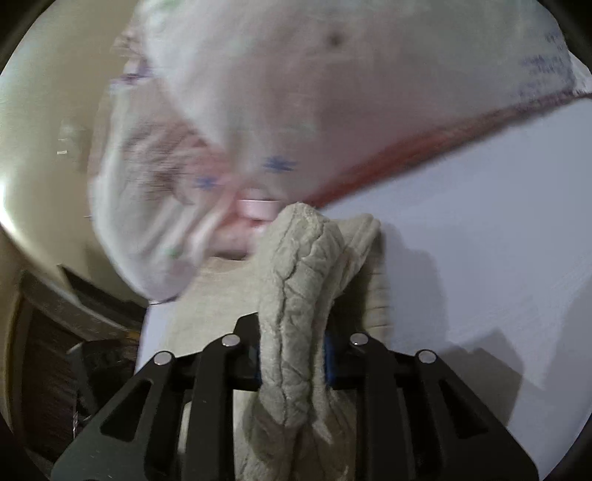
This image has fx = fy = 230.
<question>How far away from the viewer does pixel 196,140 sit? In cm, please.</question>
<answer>24.3 cm.</answer>
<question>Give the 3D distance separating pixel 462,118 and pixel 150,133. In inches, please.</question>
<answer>12.9 in.</answer>
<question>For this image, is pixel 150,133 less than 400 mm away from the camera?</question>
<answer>Yes.</answer>
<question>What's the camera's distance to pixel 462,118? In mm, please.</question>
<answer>121 mm.</answer>
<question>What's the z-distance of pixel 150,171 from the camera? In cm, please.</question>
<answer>23.8 cm.</answer>
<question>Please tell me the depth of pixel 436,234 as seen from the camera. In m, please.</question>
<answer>0.128 m.</answer>
